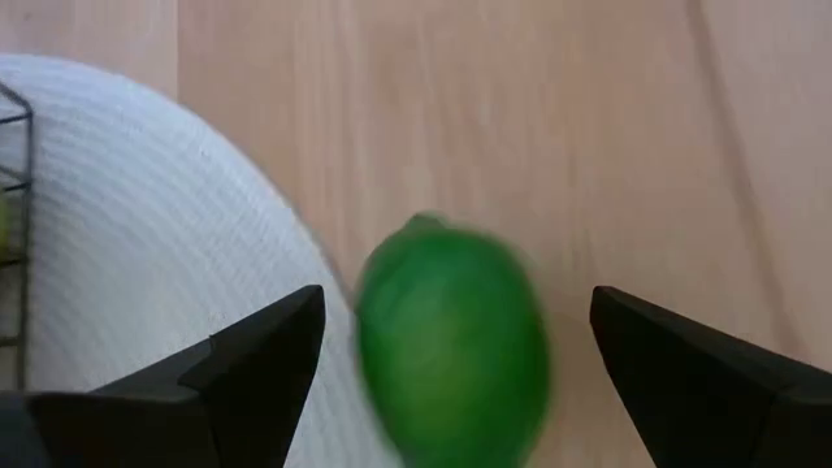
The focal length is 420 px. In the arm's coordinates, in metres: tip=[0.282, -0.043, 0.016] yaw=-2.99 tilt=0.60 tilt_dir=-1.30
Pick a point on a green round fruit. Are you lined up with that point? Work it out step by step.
Green round fruit: pixel (451, 336)
Spot straight below the gripper: (458, 311)
Gap right in the image: about -0.002 m
Gap up in the image: about -0.007 m
Image right, in the arm's axes = (cos(yaw), sin(yaw)) = (cos(-2.99), sin(-2.99)) = (-0.989, -0.151)
Image up, in the arm's axes = (-sin(yaw), cos(yaw)) = (0.151, -0.989)
Move = gap right * image right + gap up * image up = -0.002 * (-0.989, -0.151) + (-0.007) * (0.151, -0.989) = (0.001, 0.007) m
Goal = tip + move = (0.282, -0.043) + (0.001, 0.007) = (0.283, -0.036) m
Length of the move = sqrt(0.001^2 + 0.007^2) = 0.007 m
Lined up (within 0.02 m)? 0.007 < 0.02, so yes
